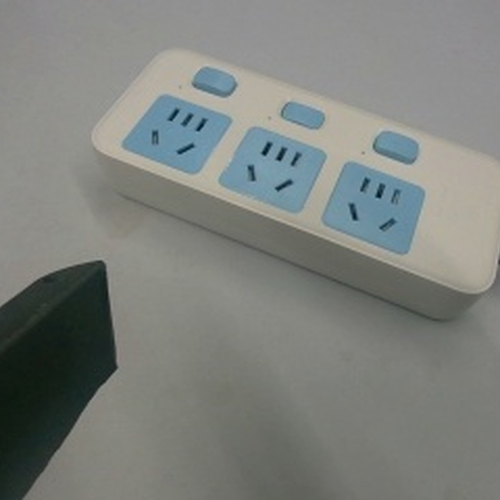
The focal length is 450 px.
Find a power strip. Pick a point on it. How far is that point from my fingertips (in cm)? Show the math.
Where the fingertips would meet: at (320, 276), depth ≈ 11.2 cm
Power strip: at (303, 178), depth ≈ 17.6 cm
Forward = object depth - fingertip depth = 17.6 - 11.2 = 6.4 cm
Right of the fingertips ≈ -0.2 cm
Down from the fingertips ≈ -3.4 cm
Total distance = √(forward² + right² + down²) = √(6.4² + (-0.2)² + (-3.4)²) = 7.2 cm
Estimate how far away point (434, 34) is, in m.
0.277
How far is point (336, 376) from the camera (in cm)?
17.0
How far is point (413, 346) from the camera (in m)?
0.178
